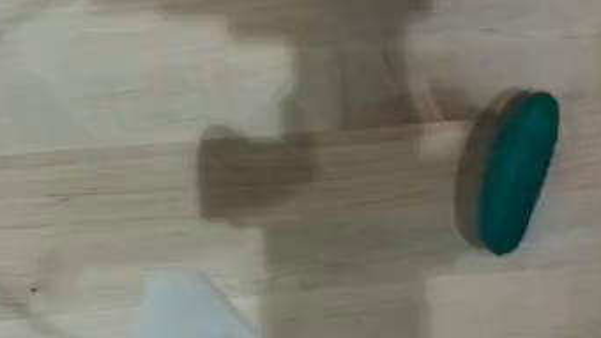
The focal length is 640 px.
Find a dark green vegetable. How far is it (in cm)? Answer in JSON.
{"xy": [517, 170], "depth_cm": 34.8}
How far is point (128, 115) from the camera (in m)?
0.350
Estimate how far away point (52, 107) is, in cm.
34.6
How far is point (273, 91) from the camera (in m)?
0.357
